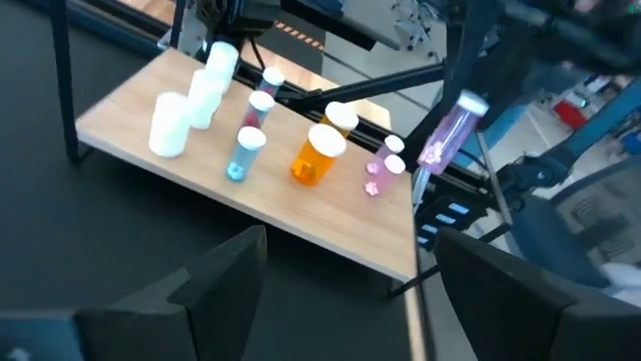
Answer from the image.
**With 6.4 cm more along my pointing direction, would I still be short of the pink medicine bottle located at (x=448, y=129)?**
yes

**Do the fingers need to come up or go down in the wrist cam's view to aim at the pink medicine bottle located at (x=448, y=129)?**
up

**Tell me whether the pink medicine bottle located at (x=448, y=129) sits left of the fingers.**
no

